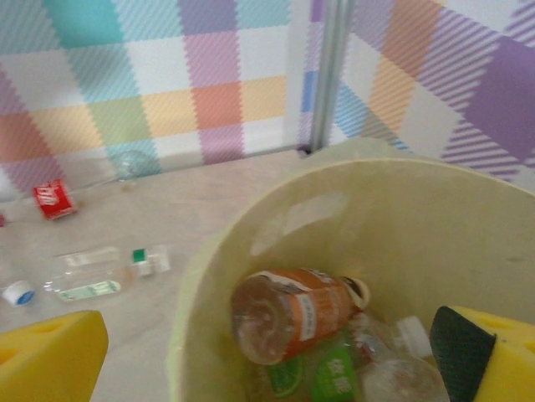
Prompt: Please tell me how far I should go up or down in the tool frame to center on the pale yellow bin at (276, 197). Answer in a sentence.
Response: The gripper's vertical error to the pale yellow bin at (276, 197), expressed in its own frame, is 2.1 centimeters down.

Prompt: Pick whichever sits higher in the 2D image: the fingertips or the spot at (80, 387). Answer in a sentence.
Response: The fingertips are higher in the 2D image.

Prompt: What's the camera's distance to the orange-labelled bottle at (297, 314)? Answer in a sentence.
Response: The orange-labelled bottle at (297, 314) sits 20.0 centimeters from the camera.

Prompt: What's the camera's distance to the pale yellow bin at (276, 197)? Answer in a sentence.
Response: The pale yellow bin at (276, 197) sits 21.7 centimeters from the camera.

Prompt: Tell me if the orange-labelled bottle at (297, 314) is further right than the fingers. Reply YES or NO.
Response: YES

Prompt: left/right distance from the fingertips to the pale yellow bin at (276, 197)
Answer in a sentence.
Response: To be in line with the pale yellow bin at (276, 197), the fingertips should slide 0.6 centimeters to the right.

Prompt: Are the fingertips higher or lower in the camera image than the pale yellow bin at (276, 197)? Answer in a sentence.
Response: In the camera image, the fingertips appear lower than the pale yellow bin at (276, 197).

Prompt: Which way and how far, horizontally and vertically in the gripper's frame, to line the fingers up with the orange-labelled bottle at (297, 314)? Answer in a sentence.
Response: The sideways and vertical offset from the gripper's axis to the orange-labelled bottle at (297, 314) is 1.9 centimeters to the right and 7.7 centimeters down.

